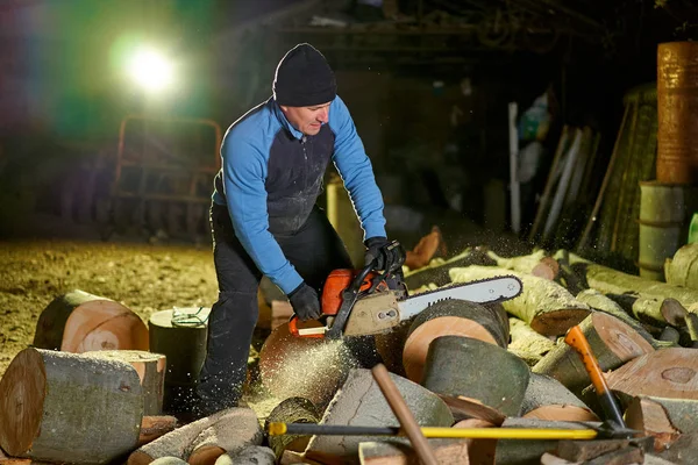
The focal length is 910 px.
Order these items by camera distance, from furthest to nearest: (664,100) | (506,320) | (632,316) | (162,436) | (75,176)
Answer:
1. (75,176)
2. (664,100)
3. (632,316)
4. (506,320)
5. (162,436)

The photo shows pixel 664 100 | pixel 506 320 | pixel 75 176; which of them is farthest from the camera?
pixel 75 176

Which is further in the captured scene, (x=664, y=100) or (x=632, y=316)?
(x=664, y=100)

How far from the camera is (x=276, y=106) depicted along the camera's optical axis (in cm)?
439

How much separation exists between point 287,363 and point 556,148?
7207mm

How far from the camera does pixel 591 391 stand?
4164 millimetres

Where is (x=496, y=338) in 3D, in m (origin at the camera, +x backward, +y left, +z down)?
(-4.56, -0.74, 0.53)

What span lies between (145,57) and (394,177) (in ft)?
12.8

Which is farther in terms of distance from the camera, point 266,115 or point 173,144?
point 173,144

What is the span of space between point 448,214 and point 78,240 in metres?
4.80

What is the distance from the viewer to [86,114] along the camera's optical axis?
51.7 ft

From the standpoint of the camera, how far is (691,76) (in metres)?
7.62

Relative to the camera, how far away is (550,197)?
35.8ft

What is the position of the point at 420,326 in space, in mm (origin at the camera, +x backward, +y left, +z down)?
(-4574, -359, 470)

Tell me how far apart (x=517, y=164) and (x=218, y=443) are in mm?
8144

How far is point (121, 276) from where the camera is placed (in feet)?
30.4

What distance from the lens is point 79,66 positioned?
1585 centimetres

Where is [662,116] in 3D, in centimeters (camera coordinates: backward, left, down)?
(-791, -272, -100)

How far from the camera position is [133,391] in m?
4.21

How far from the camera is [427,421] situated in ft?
11.5

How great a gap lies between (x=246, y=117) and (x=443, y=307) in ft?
4.44

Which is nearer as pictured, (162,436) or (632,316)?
(162,436)

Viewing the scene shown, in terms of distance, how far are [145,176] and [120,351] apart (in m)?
7.59
